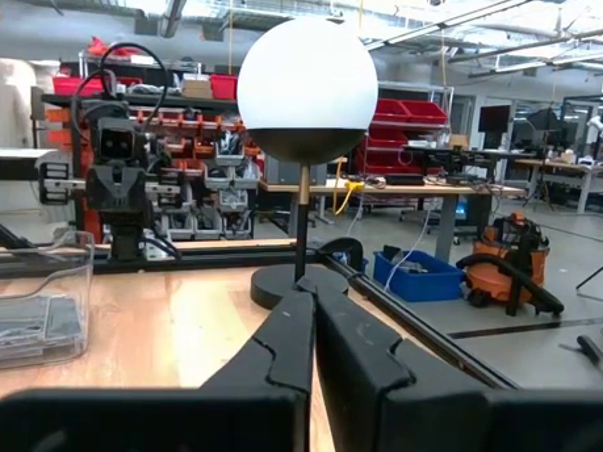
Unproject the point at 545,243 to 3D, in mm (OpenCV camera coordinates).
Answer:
(1425, 105, 2599)

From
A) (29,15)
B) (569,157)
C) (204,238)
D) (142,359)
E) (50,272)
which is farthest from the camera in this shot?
(569,157)

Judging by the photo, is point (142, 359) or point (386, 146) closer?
point (142, 359)

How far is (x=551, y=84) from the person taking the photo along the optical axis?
5628 mm

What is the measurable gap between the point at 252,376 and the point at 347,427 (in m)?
0.028

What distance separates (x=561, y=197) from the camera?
18.235 feet

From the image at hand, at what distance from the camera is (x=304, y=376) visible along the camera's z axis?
62mm

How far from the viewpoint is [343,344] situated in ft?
0.255

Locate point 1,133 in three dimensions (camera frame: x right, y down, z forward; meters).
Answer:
(-3.361, -1.040, 4.529)

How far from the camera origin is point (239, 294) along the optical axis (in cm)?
65.2

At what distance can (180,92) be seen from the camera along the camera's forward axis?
2.195m

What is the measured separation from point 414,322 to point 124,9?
5.340 metres

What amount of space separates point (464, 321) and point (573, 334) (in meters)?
0.561

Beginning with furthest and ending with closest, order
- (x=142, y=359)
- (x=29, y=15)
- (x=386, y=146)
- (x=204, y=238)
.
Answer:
(x=29, y=15), (x=386, y=146), (x=204, y=238), (x=142, y=359)

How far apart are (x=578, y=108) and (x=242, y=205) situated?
16.581ft

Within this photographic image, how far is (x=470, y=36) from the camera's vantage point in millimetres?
5245

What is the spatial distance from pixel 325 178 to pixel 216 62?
3411 mm

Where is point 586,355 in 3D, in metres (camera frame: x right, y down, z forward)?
(1.404, 0.641, 2.197)

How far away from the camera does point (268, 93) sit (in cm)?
55.2

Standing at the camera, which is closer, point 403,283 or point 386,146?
point 403,283

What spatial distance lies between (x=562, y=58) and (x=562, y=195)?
166.1cm

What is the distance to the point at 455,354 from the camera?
19.44 inches

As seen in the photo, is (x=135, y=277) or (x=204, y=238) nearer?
(x=135, y=277)
